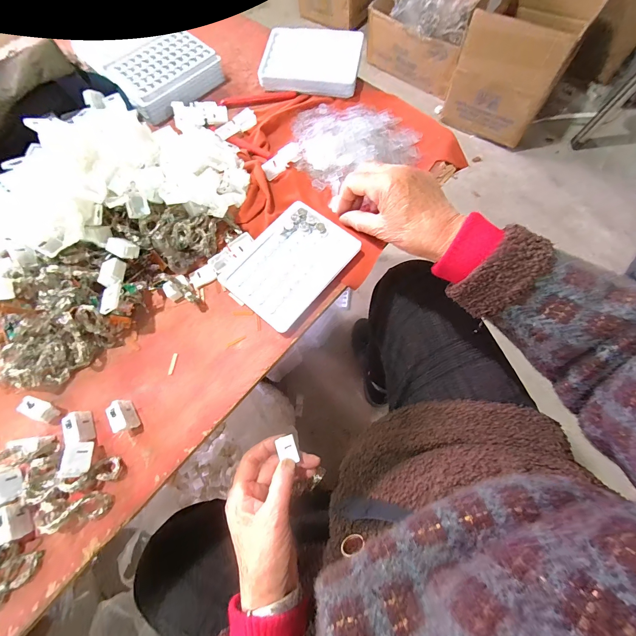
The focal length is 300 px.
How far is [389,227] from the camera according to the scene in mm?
296

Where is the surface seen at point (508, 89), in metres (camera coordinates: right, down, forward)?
(0.572, -0.685, 0.892)

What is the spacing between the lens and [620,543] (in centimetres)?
12.3

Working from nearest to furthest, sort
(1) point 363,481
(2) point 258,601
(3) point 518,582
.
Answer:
(3) point 518,582, (2) point 258,601, (1) point 363,481

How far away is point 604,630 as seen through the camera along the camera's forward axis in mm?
111

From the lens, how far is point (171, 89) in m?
0.40

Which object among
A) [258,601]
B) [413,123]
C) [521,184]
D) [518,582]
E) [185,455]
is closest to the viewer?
[518,582]

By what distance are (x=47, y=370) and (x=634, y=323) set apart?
1.707ft

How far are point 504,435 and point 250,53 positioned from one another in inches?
25.23

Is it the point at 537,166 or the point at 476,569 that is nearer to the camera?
the point at 476,569

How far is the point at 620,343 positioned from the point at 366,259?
227 millimetres

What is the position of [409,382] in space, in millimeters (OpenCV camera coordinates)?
(123, 87, 400)

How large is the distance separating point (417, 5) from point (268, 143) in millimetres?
1151

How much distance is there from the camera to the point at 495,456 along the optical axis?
0.30 meters

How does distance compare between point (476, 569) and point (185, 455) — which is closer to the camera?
point (476, 569)

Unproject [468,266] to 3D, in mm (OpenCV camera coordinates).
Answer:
(138, -47, 273)

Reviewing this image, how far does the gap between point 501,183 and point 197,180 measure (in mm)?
1065

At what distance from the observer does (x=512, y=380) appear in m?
0.36

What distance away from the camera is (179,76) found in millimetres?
401

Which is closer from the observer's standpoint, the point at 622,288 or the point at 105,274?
the point at 622,288

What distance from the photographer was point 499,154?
3.333 ft

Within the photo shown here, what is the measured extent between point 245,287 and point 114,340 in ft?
0.47

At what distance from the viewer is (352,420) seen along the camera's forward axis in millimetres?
771
